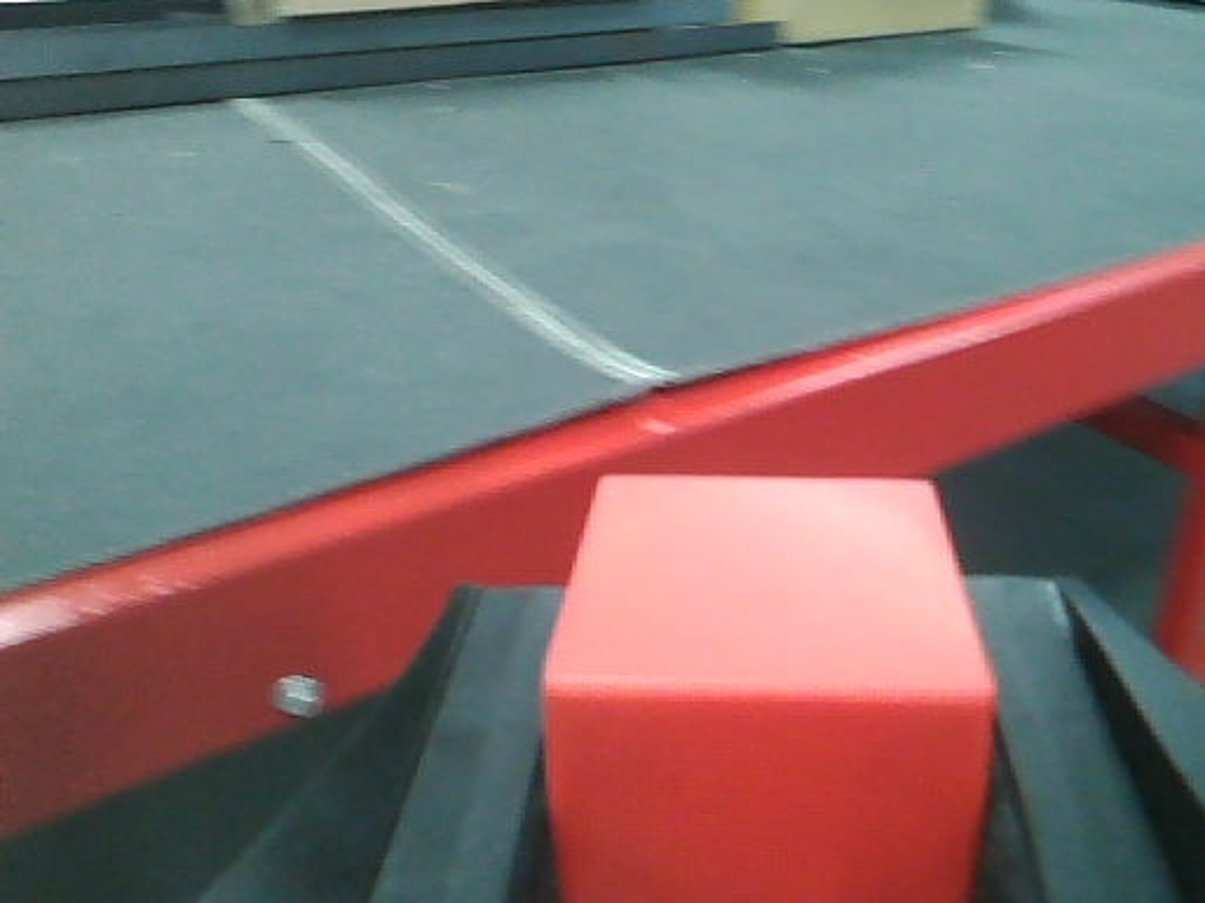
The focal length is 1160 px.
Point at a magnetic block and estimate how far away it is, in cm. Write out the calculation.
Pixel: (770, 697)
Edges: (547, 711), (995, 711)
Size in pixels = 995 - 547 = 448 px
Physical size ≈ 3.4 cm
Depth = focal length × physical size / size in pixels = 1160 × 3.4 / 448 = 8.8 cm
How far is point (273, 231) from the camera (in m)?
0.921
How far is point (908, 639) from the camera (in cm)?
9.0
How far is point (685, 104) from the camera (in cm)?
132.7
